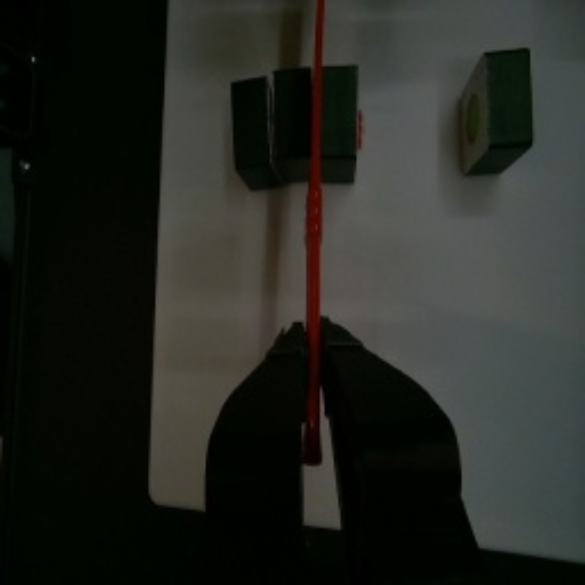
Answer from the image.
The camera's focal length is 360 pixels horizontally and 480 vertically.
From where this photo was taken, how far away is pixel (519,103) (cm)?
17.3 centimetres.
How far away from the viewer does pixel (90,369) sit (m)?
0.240 metres.
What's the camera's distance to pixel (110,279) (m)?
0.240 metres.
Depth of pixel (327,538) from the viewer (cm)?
21.4 centimetres.
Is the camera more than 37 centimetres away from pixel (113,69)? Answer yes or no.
No.
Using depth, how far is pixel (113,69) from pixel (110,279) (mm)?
109 millimetres.
